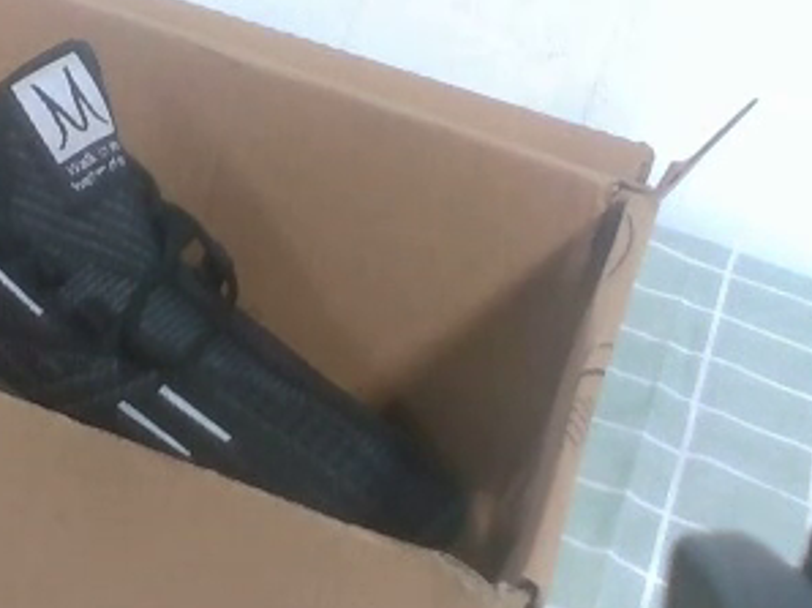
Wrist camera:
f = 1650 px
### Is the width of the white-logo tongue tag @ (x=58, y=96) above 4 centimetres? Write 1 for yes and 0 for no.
0

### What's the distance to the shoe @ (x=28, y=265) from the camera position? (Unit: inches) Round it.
roughly 20 inches

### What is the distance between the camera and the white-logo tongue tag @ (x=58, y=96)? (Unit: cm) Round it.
roughly 50 centimetres

